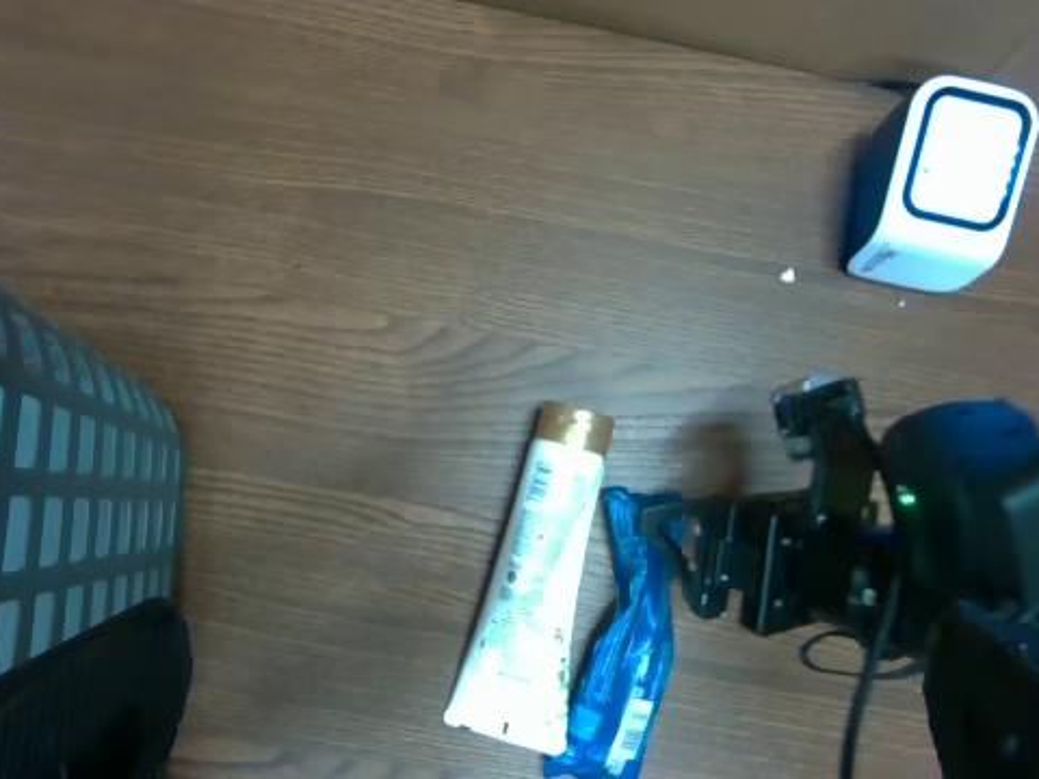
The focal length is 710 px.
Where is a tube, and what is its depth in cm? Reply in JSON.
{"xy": [507, 704], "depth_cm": 43.3}
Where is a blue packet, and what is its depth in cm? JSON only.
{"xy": [617, 700], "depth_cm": 42.7}
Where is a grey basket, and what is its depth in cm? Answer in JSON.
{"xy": [16, 444], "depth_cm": 24.1}
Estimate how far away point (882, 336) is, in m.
0.52
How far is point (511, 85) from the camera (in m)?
0.53
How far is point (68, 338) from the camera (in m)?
0.30
